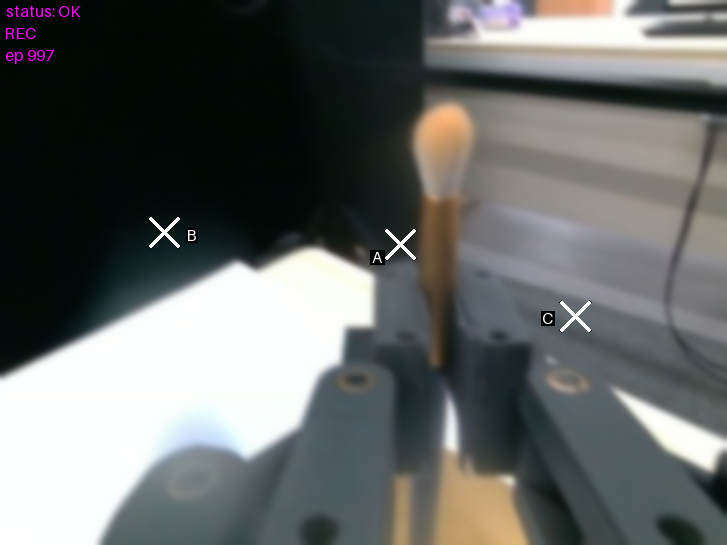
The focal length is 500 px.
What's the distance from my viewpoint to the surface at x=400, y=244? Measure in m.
Maybe 1.433 metres.

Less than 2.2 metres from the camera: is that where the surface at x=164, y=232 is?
Yes

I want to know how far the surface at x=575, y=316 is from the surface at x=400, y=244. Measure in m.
0.569 metres or so.

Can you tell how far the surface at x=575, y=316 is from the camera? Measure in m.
Looks like 1.447 metres.

